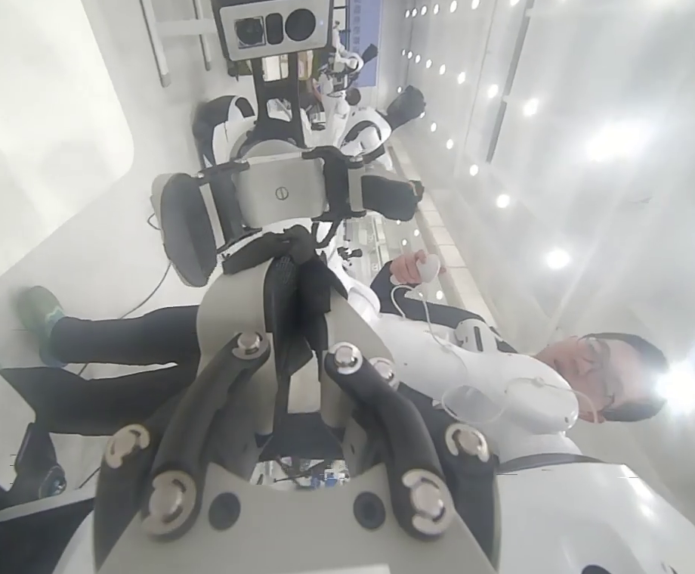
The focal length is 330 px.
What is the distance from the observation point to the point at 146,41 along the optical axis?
1.539 metres

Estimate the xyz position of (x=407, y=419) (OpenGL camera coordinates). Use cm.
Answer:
(1.3, -3.0, -8.1)

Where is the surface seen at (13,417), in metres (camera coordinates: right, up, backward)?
(-0.663, -0.258, -0.600)

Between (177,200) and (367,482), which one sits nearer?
(367,482)

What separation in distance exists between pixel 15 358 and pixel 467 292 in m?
5.895

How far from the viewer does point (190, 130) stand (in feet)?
6.619

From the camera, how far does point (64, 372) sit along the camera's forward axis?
86.2cm

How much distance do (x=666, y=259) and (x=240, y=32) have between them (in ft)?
16.069

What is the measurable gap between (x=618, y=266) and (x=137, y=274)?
193.68 inches

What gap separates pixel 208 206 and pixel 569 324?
218.90 inches

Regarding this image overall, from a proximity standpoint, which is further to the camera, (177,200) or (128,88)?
(128,88)

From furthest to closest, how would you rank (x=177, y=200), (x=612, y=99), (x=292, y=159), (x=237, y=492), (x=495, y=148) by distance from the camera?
(x=495, y=148)
(x=612, y=99)
(x=292, y=159)
(x=177, y=200)
(x=237, y=492)

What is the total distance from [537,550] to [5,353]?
1299 mm

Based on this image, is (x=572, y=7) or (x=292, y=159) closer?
(x=292, y=159)

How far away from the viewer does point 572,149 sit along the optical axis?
4.621 metres

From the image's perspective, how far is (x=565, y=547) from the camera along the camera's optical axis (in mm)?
321

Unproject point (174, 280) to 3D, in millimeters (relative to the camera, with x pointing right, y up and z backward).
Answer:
(-1018, 43, -1841)

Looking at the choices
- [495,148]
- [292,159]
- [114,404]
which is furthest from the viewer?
[495,148]

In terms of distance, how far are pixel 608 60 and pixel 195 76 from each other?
462.1 cm

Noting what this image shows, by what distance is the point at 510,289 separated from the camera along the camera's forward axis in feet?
18.509

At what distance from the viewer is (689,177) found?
11.846 ft

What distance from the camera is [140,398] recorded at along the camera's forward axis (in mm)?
803

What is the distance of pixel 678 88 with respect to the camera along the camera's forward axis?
3.602 m
